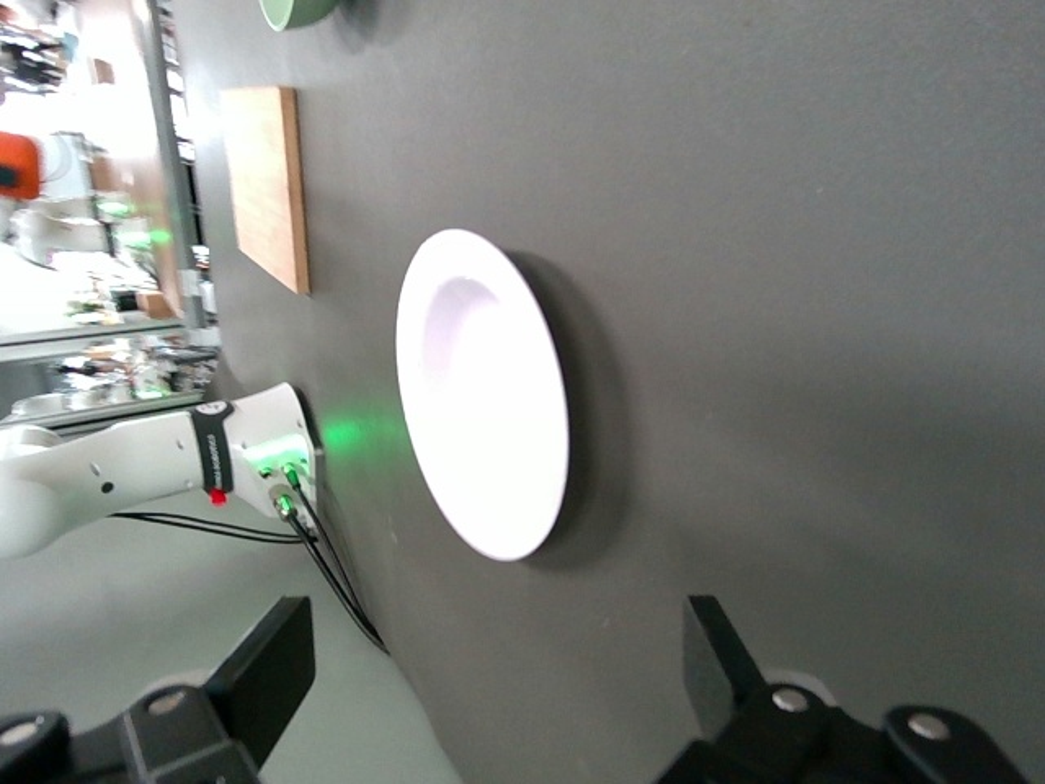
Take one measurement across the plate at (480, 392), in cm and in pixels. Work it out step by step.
Actual span ≈ 21.1 cm
Opposite edges: (455, 230), (510, 560)
Span in pixels = sqrt((510 - 455)^2 + (560 - 230)^2) = 335 px
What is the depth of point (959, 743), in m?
0.091
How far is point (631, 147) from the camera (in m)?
0.306
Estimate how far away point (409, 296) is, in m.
0.471
